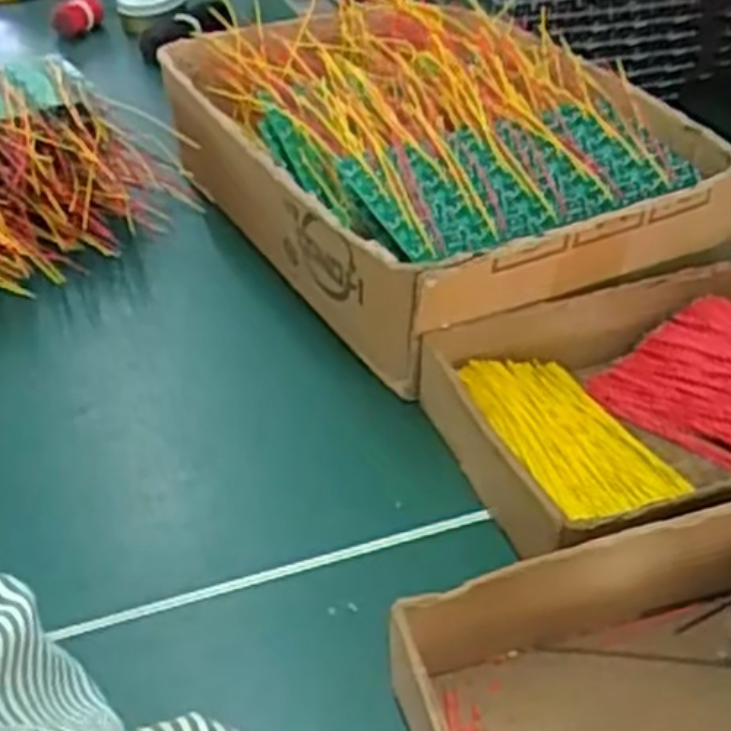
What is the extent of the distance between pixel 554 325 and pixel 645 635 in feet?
0.587

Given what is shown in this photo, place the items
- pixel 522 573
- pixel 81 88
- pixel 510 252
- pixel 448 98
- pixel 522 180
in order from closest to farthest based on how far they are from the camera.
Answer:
pixel 522 573 → pixel 510 252 → pixel 522 180 → pixel 448 98 → pixel 81 88

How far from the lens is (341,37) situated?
73.7cm

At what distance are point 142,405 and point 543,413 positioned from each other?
0.210 metres

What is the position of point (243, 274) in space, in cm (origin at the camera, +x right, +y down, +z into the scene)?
(-7.7, -5.8, 66.8)

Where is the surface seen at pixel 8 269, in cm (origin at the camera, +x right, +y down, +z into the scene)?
(-21.8, -5.9, 65.2)

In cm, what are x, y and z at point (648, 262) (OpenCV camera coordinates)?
(14.9, -5.4, 55.2)

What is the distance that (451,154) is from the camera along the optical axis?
0.577 m

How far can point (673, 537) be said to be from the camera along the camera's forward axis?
0.401 meters

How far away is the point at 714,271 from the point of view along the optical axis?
55.3 centimetres

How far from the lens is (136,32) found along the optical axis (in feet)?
3.492

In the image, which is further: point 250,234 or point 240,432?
point 250,234

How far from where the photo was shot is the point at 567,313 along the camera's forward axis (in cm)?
53.8

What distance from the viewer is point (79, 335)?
0.634 metres

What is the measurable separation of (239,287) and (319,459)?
0.183 metres

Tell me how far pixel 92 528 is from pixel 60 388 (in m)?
0.118

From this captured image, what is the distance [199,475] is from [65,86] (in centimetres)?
34.2

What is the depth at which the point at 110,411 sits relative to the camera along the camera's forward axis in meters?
0.558

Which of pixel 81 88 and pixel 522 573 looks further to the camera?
pixel 81 88

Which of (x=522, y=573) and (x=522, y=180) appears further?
(x=522, y=180)

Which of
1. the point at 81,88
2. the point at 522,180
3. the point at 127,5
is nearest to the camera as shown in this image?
the point at 522,180

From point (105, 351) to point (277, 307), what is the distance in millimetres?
101

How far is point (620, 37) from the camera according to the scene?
81.9 centimetres
